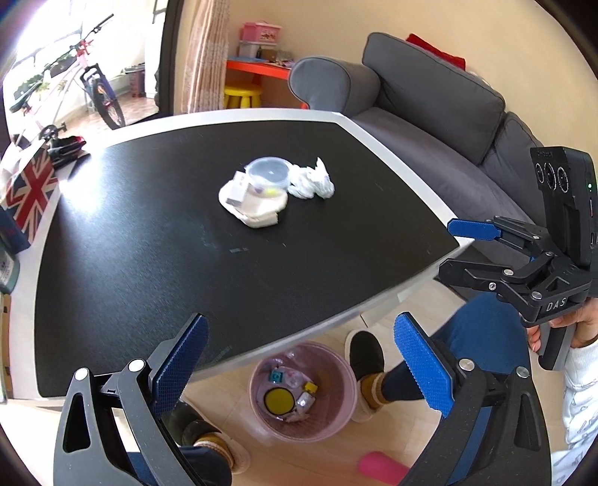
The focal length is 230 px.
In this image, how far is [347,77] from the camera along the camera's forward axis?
0.54 meters

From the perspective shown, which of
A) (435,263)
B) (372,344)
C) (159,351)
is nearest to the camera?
(159,351)

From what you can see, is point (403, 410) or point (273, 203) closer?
point (273, 203)

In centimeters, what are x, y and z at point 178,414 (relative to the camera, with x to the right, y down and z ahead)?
(-29.0, 37.8, 38.7)

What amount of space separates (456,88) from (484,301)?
1063mm

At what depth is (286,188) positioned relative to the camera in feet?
0.93

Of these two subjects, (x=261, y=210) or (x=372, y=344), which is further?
(x=372, y=344)

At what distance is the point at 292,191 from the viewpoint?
11.56 inches

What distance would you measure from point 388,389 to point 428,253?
1.024 feet

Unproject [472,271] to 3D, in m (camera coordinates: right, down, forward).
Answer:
(0.107, 0.011, 0.115)

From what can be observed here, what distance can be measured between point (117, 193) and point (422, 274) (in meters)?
0.45

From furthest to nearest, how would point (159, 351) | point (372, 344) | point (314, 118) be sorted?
point (372, 344) → point (314, 118) → point (159, 351)

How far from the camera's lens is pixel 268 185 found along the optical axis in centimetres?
25.3

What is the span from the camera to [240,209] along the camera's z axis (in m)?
0.25

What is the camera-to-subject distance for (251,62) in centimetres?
93.2

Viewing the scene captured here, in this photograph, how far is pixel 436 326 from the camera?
76.3 cm

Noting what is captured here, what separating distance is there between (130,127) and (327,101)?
582mm

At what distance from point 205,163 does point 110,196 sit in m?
0.16

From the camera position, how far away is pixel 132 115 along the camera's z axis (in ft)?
4.06

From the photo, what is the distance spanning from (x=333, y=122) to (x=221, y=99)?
1.00 meters

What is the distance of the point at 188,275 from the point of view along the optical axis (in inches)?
8.00

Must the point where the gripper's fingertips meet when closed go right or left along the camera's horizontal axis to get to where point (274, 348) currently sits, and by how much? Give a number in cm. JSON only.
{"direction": "left", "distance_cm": 2.4}

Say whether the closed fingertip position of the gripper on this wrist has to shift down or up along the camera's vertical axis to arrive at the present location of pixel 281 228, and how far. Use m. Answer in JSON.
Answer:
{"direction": "up", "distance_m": 0.065}

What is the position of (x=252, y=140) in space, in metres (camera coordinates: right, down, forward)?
(-0.093, -0.213, 0.386)

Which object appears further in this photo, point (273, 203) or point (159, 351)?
point (273, 203)

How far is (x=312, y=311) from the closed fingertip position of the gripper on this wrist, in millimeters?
85

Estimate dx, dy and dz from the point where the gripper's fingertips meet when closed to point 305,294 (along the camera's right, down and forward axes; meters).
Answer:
(0.004, 0.005, 0.092)
